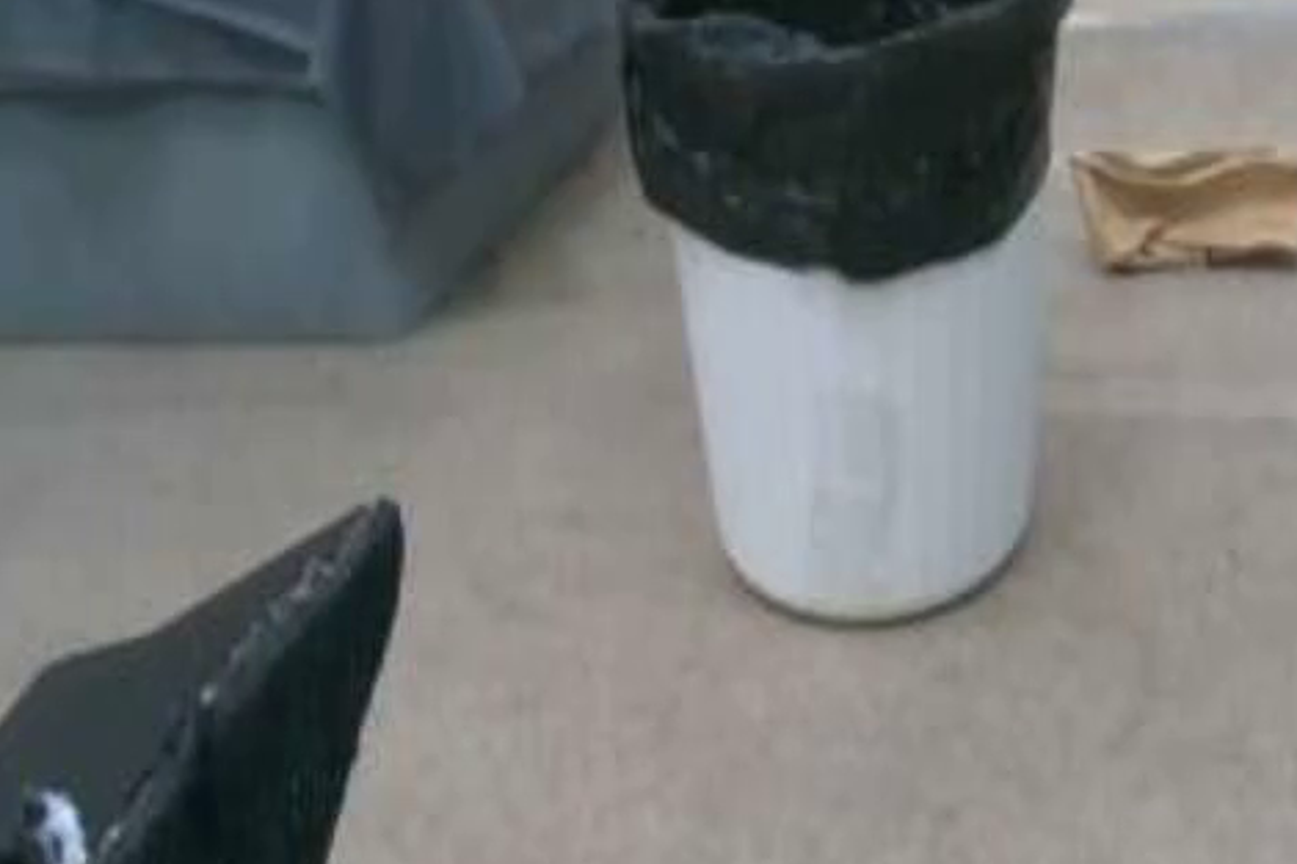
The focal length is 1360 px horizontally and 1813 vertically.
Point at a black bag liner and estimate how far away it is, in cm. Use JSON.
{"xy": [837, 56], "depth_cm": 62.0}
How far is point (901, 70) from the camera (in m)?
0.624
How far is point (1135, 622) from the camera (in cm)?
74.7
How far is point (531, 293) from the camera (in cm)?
116.4
